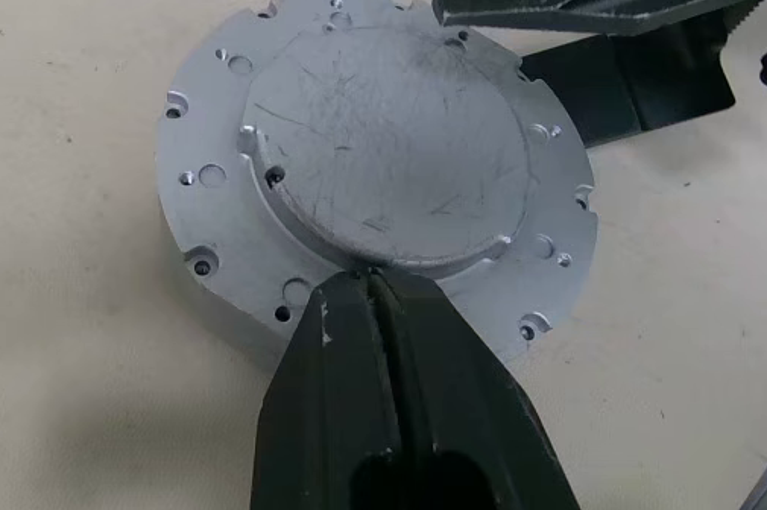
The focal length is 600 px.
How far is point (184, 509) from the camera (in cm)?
11.4
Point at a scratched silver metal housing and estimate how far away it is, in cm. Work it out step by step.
Location: (344, 131)
Edges: (156, 166), (591, 178)
Apparent size = sqrt((591 - 156)^2 + (178 - 166)^2) = 435 px
Real size: about 8.7 cm
Depth = focal length * real size / apparent size = 600 * 8.7 / 435 = 12.0 cm
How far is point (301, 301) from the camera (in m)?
0.10
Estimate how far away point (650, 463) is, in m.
0.14
